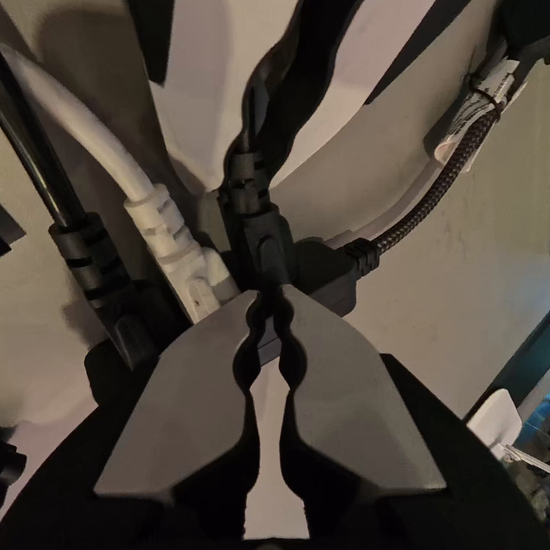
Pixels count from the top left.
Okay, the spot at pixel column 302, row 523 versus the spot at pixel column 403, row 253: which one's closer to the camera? The spot at pixel column 403, row 253
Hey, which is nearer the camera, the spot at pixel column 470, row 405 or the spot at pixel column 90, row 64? The spot at pixel column 90, row 64
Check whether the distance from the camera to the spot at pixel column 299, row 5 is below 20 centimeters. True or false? True
